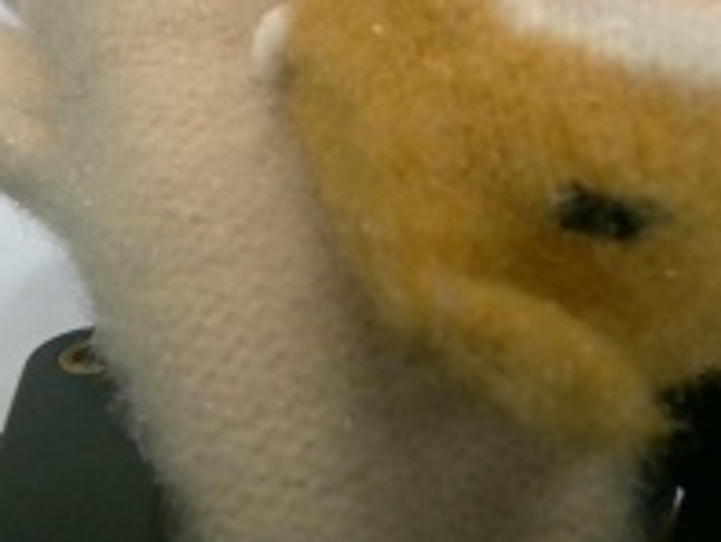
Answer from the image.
Estimate the distance from the camera to the point at (214,206). Roughly is fine.
3 in

